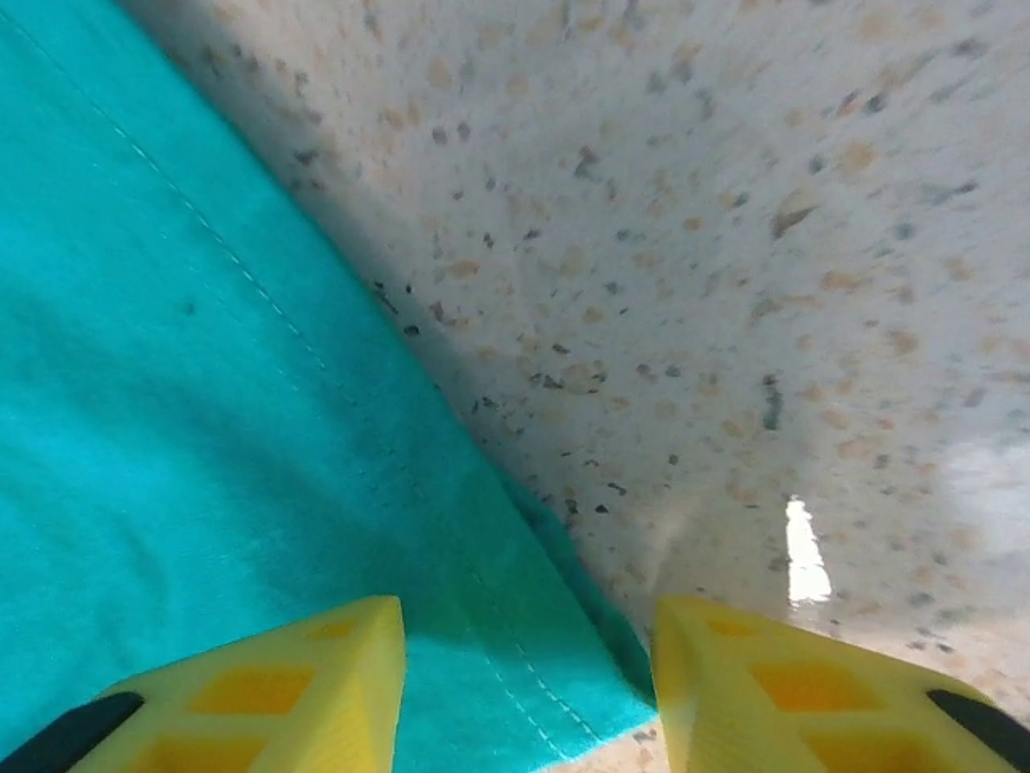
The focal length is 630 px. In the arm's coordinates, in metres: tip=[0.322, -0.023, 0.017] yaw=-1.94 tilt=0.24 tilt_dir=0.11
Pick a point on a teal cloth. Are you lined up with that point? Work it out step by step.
Teal cloth: pixel (234, 459)
Where the gripper would land: (528, 619)
Offset right in the image ≈ -0.045 m
Offset up in the image ≈ 0.023 m
Image right, in the arm's axes = (cos(yaw), sin(yaw)) = (cos(-1.94), sin(-1.94)) = (-0.361, -0.933)
Image up, in the arm's axes = (-sin(yaw), cos(yaw)) = (0.933, -0.361)
Move = offset right * image right + offset up * image up = -0.045 * (-0.361, -0.933) + 0.023 * (0.933, -0.361) = (0.038, 0.034) m
New position = tip + move = (0.322, -0.023) + (0.038, 0.034) = (0.360, 0.011) m
Length of the move = sqrt(0.038^2 + 0.034^2) = 0.051 m
Lined up (within 0.02 m)? 0.051 >= 0.02, so no
